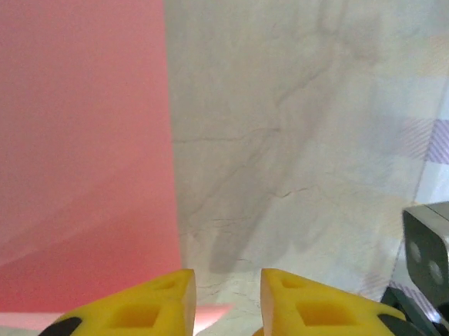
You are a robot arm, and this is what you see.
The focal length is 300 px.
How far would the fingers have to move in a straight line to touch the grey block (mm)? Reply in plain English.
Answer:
Roughly 98 millimetres.
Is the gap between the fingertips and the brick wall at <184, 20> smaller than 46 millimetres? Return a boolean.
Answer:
I don't see a brick wall.
